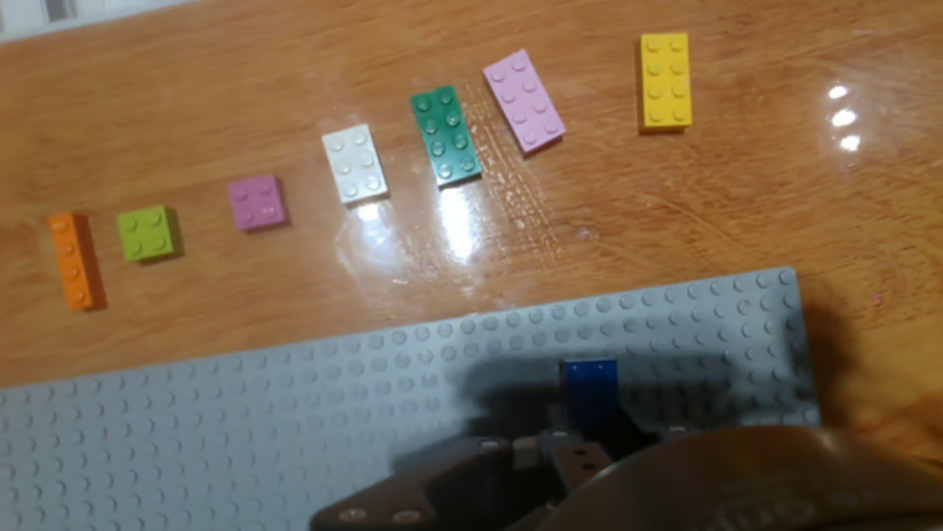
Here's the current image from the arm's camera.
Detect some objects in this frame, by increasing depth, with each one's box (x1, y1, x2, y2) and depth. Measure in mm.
1. green lego brick: [118, 205, 181, 261], 221 mm
2. orange lego brick: [49, 214, 105, 310], 222 mm
3. light pink lego brick: [228, 176, 286, 230], 222 mm
4. white lego brick: [323, 124, 389, 204], 225 mm
5. gray lego baseplate: [0, 268, 819, 531], 226 mm
6. green lego brick: [411, 86, 480, 187], 227 mm
7. light pink lego brick: [483, 49, 566, 155], 227 mm
8. yellow lego brick: [641, 34, 693, 130], 229 mm

